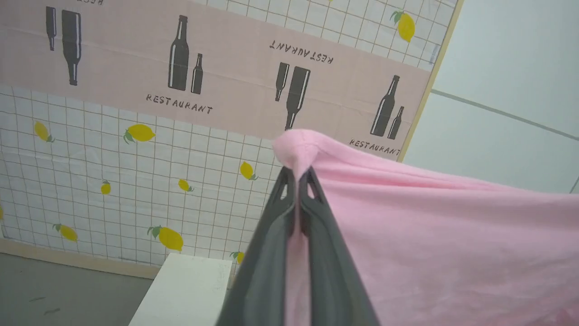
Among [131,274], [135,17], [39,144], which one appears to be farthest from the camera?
[131,274]

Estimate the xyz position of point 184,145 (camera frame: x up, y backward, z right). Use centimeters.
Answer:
(2.6, -58.6, -27.1)

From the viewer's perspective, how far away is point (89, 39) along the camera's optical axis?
19.02 inches

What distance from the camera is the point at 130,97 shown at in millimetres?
533

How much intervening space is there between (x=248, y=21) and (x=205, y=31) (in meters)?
0.101

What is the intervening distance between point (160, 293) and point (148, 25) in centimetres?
65.7

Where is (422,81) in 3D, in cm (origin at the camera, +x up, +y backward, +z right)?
(19.8, -59.0, 35.6)

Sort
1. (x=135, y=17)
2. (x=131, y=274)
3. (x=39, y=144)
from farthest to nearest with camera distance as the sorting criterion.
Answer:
(x=131, y=274) → (x=39, y=144) → (x=135, y=17)

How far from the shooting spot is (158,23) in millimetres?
490

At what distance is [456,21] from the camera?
1.808 feet

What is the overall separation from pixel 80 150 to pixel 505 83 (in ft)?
4.691

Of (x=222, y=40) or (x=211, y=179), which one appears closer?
(x=222, y=40)

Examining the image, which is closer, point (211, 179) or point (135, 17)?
point (135, 17)

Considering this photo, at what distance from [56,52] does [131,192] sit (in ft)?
1.227

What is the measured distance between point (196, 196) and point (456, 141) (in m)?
0.982

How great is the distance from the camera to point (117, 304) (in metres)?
0.625

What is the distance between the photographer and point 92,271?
0.691m

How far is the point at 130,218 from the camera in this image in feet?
2.111

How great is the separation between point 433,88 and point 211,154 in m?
0.787

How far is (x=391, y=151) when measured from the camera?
0.646 m

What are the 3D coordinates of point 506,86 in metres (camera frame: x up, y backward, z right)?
(0.269, -0.836, 0.849)

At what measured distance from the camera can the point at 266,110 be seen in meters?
0.575

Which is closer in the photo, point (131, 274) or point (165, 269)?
point (165, 269)
